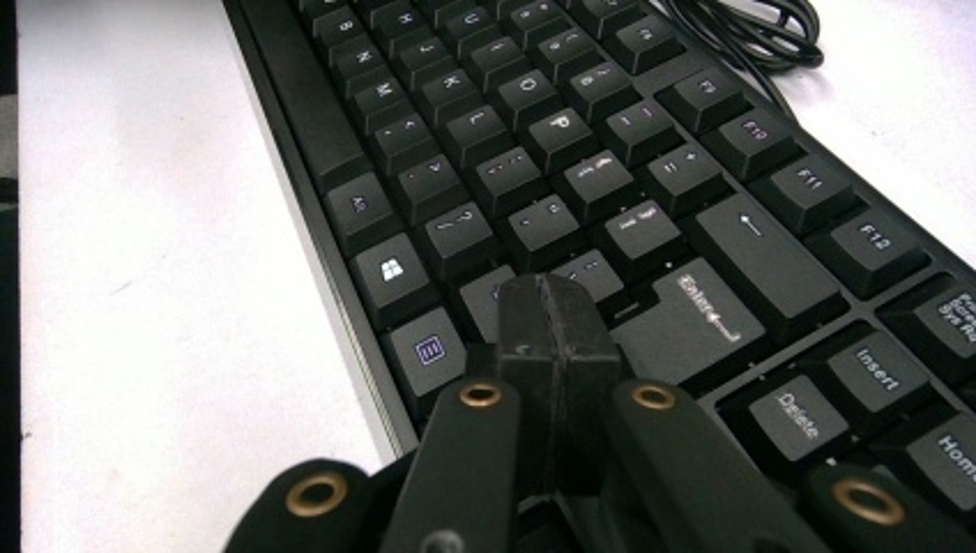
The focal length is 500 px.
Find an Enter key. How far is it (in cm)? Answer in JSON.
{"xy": [691, 316], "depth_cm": 10.8}
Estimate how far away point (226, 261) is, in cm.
15.4
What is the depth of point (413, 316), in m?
0.12
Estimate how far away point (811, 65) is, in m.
0.15
